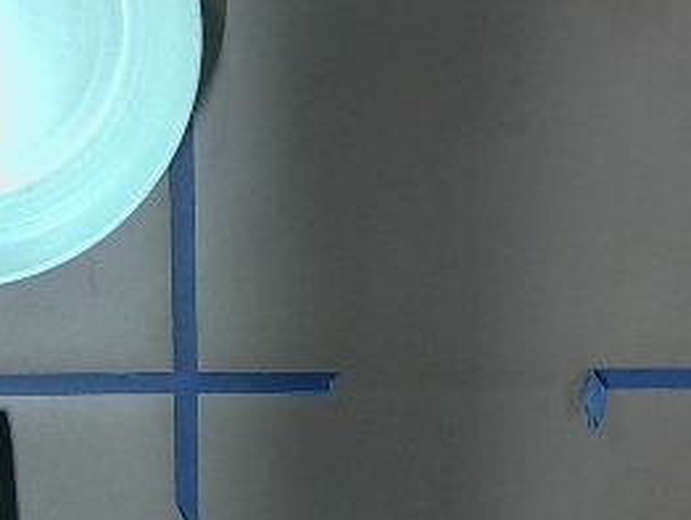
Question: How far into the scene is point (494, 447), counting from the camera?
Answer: Looks like 536 mm.

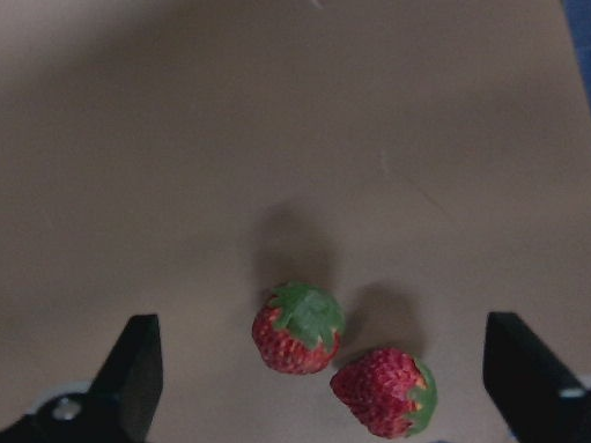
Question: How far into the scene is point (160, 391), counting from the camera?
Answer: Looks like 146 mm.

